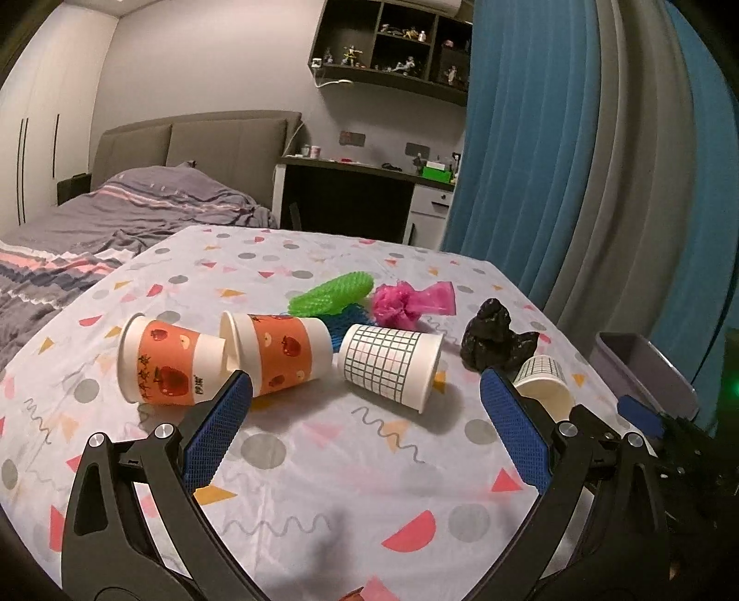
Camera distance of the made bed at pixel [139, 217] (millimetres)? 933
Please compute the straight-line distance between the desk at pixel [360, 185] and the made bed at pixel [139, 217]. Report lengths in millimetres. 1170
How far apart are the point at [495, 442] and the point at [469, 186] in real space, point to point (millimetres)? 1210
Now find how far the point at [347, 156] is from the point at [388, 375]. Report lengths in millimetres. 1832
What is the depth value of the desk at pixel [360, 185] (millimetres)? 1476
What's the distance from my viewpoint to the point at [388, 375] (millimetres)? 204
